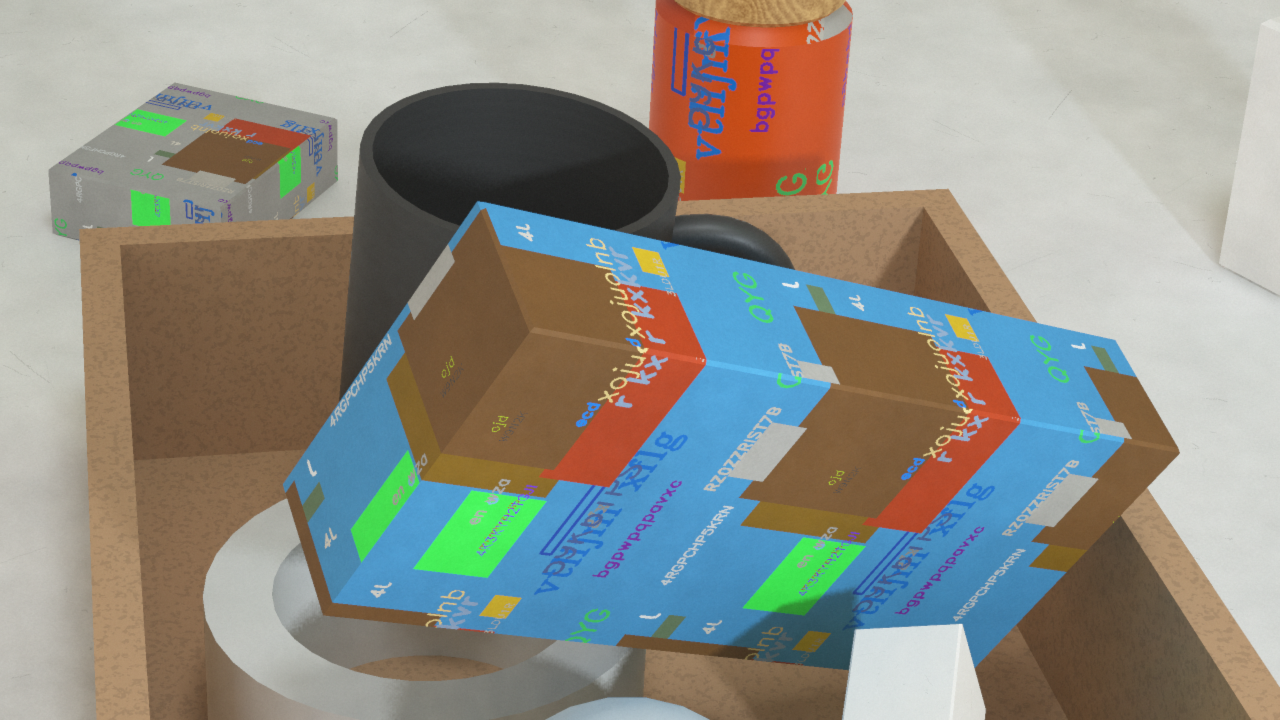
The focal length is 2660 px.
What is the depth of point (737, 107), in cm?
87.9
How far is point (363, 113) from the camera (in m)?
1.018
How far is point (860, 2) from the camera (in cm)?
114.0
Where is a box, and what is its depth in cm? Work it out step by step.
Location: (195, 164)
Edges: (48, 170), (336, 140)
Size in pixels = √((336 − 48)² + (170 − 140)²) = 290 px
Actual size ≈ 10.4 cm
Distance from the camera = focal length × actual size ÷ size in pixels = 2660 × 10.4 ÷ 290 = 95.4 cm
